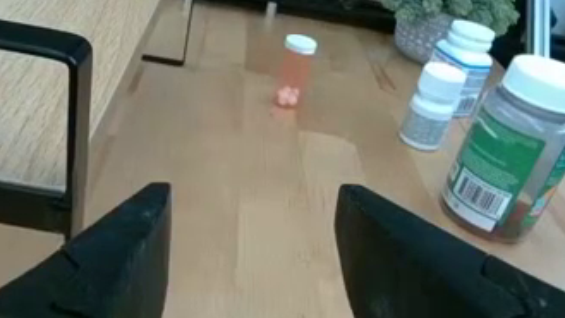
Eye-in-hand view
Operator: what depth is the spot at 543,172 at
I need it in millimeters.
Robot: Roughly 375 mm.
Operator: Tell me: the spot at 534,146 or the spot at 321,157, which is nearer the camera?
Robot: The spot at 534,146, by the look of it.
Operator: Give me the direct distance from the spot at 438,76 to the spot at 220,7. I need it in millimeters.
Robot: About 350 mm, straight-line.
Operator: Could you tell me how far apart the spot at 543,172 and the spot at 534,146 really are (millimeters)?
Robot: My estimate is 20 mm.
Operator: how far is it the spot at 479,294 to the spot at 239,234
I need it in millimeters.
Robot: Around 280 mm, point to point.
